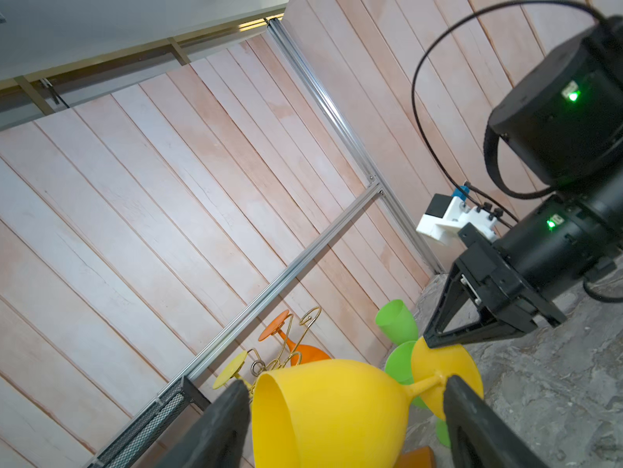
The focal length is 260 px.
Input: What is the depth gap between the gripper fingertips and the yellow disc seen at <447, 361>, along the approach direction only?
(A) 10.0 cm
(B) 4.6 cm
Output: A
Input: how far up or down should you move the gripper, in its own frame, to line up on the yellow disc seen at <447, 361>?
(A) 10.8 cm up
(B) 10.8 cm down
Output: B
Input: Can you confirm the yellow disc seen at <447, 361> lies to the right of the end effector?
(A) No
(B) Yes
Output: B
